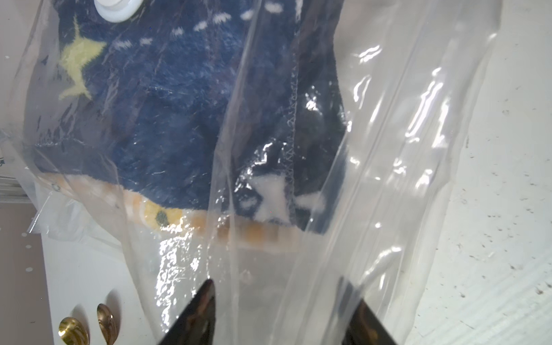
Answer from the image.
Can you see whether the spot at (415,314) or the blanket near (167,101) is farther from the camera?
The spot at (415,314)

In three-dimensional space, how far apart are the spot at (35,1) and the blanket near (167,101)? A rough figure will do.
44cm

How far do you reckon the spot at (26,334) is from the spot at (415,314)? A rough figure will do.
63cm

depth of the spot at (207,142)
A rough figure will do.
16cm

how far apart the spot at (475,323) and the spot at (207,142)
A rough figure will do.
22cm

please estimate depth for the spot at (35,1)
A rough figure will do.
35cm

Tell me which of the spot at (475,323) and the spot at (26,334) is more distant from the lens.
The spot at (26,334)

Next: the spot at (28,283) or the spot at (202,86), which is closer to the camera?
The spot at (202,86)

